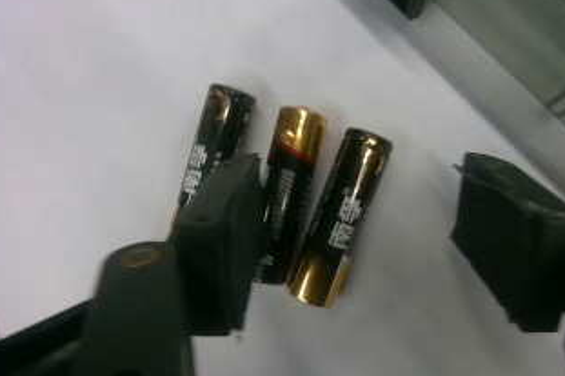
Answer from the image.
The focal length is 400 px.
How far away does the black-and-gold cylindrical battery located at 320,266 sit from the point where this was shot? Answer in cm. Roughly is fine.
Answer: About 11cm.
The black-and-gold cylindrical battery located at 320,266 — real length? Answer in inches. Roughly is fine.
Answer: About 2in, I think.
